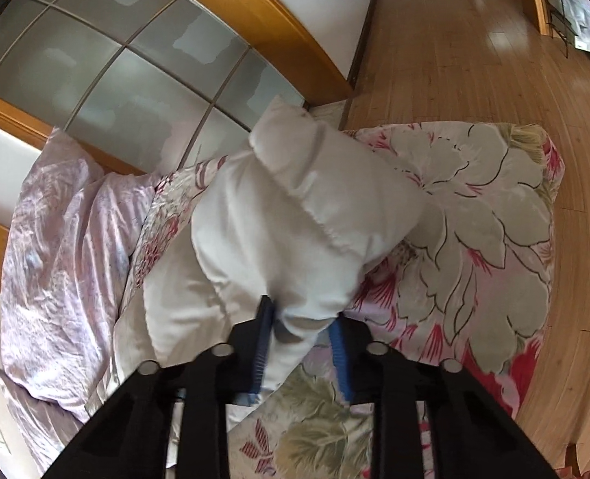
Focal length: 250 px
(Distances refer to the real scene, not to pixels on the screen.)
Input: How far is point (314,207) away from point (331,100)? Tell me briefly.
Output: About 1.314 m.
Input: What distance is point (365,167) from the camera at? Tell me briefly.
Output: Looks like 0.099 m.
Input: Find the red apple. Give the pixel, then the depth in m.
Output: I can't tell, because I don't see any red apple.
